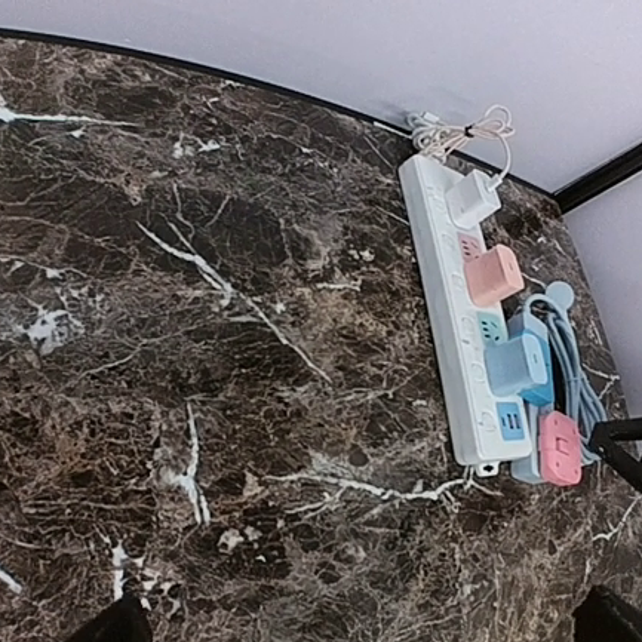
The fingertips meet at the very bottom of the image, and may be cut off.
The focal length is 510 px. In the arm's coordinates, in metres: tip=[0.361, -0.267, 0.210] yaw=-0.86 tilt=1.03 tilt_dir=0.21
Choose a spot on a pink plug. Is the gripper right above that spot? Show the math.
Pink plug: pixel (492, 275)
Going straight down, the gripper lands at: (135, 588)
Offset right in the image ≈ 0.246 m
Offset up in the image ≈ 0.252 m
Image right, in the arm's axes = (cos(yaw), sin(yaw)) = (cos(-0.86), sin(-0.86)) = (0.652, -0.758)
Image up, in the arm's axes = (-sin(yaw), cos(yaw)) = (0.758, 0.652)
Move = offset right × image right + offset up × image up = 0.246 × (0.652, -0.758) + 0.252 × (0.758, 0.652) = (0.351, -0.022) m
New position = tip + move = (0.361, -0.267) + (0.351, -0.022) = (0.712, -0.289) m
Length of the move = √(0.351² + (-0.022)²) = 0.352 m
Lined up (within 0.02 m)? 0.352 ≥ 0.02, so no
